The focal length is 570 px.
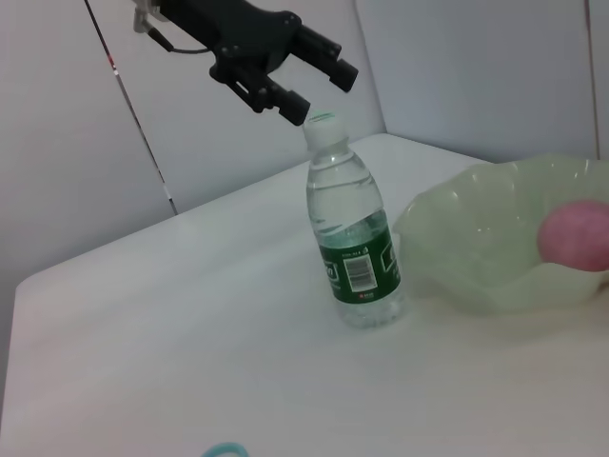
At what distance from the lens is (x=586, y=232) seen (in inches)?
17.08

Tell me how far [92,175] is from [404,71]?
46.9cm

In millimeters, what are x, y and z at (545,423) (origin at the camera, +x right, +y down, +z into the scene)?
(143, 118, 355)

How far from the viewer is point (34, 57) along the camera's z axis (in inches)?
29.95

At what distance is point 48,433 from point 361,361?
0.26 metres

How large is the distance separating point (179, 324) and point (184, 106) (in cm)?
38.6

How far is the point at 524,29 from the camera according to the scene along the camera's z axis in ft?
1.98

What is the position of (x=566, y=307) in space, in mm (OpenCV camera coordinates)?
(195, 60, 444)

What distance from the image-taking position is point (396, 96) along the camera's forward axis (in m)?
0.87

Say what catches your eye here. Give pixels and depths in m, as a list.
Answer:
- bottle (354,238): 0.442 m

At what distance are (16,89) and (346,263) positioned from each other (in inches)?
22.08

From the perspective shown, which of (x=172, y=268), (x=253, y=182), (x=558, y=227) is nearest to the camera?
(x=558, y=227)

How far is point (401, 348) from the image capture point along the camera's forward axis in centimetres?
45.2

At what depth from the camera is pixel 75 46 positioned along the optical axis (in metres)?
0.77

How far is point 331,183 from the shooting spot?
435 mm

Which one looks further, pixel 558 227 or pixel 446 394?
pixel 558 227

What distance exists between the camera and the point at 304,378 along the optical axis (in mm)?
452

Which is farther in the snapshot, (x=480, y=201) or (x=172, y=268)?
(x=172, y=268)
